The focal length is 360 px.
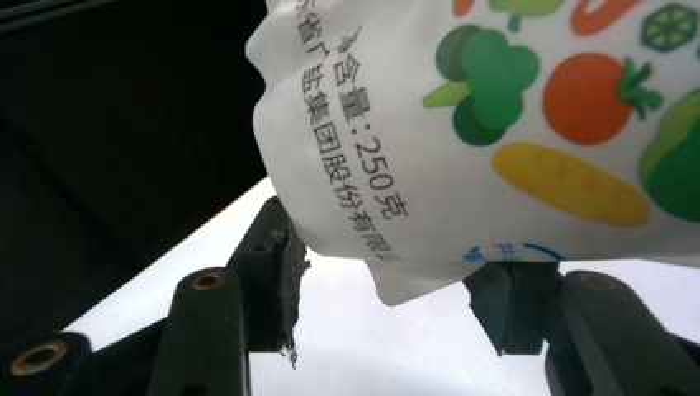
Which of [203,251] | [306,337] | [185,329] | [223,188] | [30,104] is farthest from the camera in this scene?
[223,188]

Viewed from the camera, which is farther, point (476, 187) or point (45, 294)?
point (45, 294)

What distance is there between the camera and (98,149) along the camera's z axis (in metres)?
0.810

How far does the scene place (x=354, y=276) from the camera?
24.2 centimetres

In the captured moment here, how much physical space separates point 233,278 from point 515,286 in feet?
0.192

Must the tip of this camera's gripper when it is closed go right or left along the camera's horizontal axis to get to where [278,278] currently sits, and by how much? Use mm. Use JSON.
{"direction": "left", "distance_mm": 25}

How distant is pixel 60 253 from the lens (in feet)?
2.498

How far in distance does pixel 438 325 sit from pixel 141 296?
10.93 inches

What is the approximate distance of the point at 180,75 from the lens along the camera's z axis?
92.2cm

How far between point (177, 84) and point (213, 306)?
0.997m

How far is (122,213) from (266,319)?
92.1cm

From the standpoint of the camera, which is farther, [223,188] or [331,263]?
[223,188]

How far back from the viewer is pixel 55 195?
30.39 inches

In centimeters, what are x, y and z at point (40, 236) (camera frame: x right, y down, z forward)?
(-64.2, 8.2, 74.0)

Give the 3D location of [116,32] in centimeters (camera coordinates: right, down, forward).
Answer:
(-53.1, -37.8, 81.2)

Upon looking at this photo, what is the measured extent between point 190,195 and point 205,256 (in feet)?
2.214

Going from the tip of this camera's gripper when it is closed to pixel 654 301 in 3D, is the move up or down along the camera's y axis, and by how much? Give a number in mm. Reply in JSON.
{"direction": "down", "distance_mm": 39}

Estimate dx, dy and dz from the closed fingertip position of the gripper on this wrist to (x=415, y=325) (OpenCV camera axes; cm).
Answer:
(2.6, 6.2, 7.8)

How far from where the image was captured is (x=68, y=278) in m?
0.765

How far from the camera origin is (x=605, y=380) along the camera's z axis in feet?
0.172

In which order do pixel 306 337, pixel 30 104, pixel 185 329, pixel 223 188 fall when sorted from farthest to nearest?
pixel 223 188
pixel 30 104
pixel 306 337
pixel 185 329

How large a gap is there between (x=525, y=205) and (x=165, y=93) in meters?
1.008

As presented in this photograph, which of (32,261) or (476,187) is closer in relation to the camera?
(476,187)

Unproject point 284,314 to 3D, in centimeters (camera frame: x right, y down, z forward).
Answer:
(-1.5, 2.7, 8.3)

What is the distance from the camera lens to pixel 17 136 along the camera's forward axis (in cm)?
70.9

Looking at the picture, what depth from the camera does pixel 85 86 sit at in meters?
0.784

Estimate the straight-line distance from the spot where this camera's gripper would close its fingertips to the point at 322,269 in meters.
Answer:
0.157
